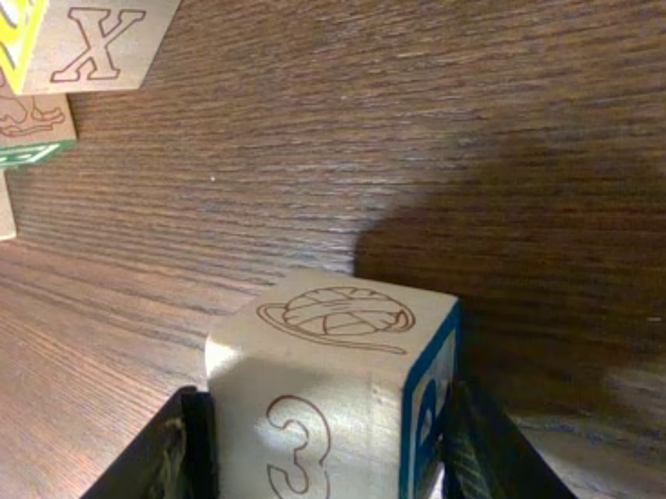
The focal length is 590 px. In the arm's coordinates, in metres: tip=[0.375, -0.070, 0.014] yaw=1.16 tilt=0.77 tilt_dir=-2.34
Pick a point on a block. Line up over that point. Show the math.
Block: at (334, 352)
Going straight down, the gripper lands at: (307, 416)
Offset right in the picture ≈ 0.009 m
Offset up in the picture ≈ 0.015 m
Picture right, in the arm's axes = (cos(yaw), sin(yaw)) = (cos(1.16), sin(1.16)) = (0.399, 0.917)
Picture up, in the arm's axes = (-sin(yaw), cos(yaw)) = (-0.917, 0.399)
Move = offset right · picture right + offset up · picture up = 0.009 · (0.399, 0.917) + 0.015 · (-0.917, 0.399) = (-0.010, 0.014) m
Target = tip + move = (0.375, -0.070) + (-0.010, 0.014) = (0.365, -0.056) m
Distance to move = √((-0.010)² + 0.014²) = 0.017 m
Lined up to begin with (within 0.02 m)? 0.017 < 0.02, so yes
